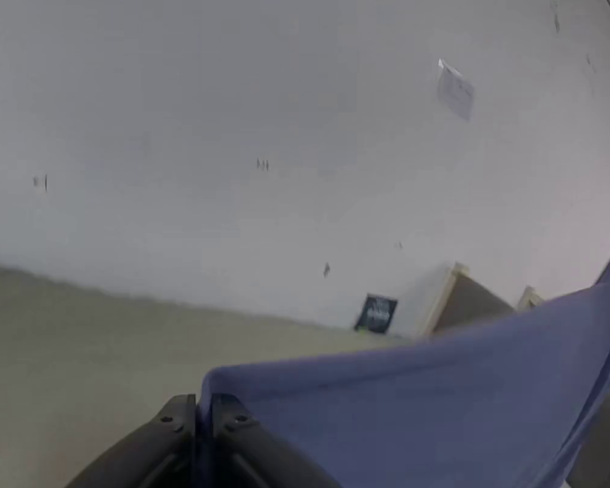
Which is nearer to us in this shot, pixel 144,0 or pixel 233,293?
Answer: Pixel 144,0, it seems.
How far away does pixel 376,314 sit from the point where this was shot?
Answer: 140.2cm, roughly.
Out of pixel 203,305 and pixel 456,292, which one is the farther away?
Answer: I'd go with pixel 456,292.
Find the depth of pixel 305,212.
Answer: Estimated at 113.4cm.
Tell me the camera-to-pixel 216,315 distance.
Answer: Looks like 100.3cm.
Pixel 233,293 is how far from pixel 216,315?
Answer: 13.8cm
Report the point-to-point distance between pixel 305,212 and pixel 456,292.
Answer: About 73.6cm.
